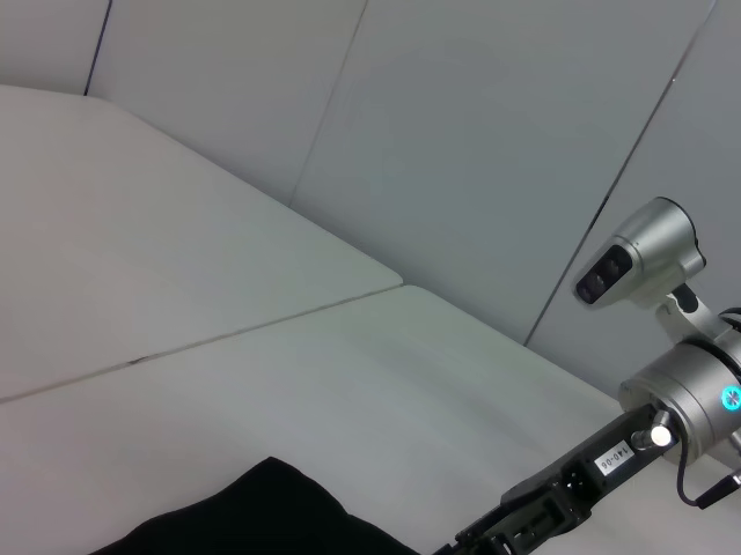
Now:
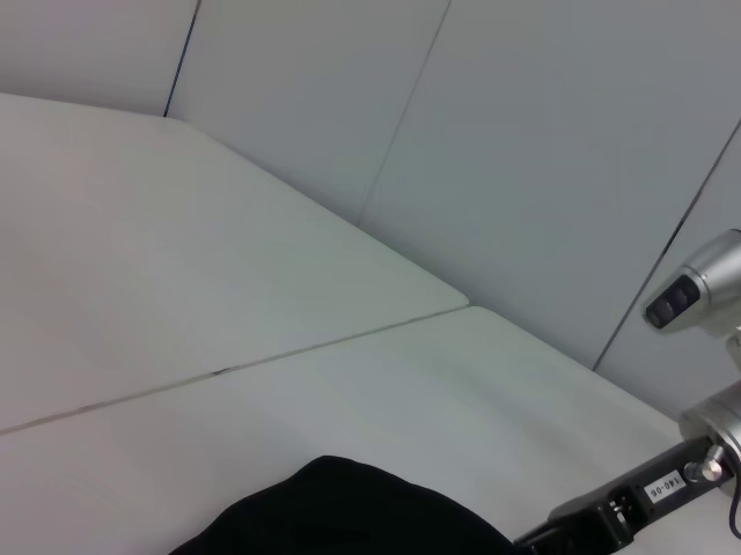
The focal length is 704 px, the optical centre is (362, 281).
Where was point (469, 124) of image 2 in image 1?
[399, 101]
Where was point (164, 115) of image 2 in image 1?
[85, 93]
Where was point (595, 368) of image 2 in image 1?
[526, 343]
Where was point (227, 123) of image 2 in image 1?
[150, 101]
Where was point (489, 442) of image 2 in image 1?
[420, 420]
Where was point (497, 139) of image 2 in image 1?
[427, 116]
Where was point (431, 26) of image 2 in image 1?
[358, 0]
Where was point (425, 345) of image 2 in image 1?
[357, 325]
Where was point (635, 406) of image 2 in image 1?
[565, 379]
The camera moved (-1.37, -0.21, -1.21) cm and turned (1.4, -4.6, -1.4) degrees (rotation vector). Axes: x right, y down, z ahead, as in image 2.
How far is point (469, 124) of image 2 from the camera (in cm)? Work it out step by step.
In image 1: (399, 101)
Lens distortion: small
With the camera's turn undone = (399, 101) rotated by (-1.4, 4.6, 1.4) degrees = (460, 120)
Shift in x = 460 - 469 = -9 px, too small to triangulate
Depth by eye ≈ 92.7 cm
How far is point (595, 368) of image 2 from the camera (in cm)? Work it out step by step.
In image 1: (526, 343)
Lens distortion: small
With the camera's turn undone = (526, 343) rotated by (-1.4, 4.6, 1.4) degrees = (586, 367)
Shift in x = 586 - 595 = -9 px, too small to triangulate
Depth by eye ≈ 87.7 cm
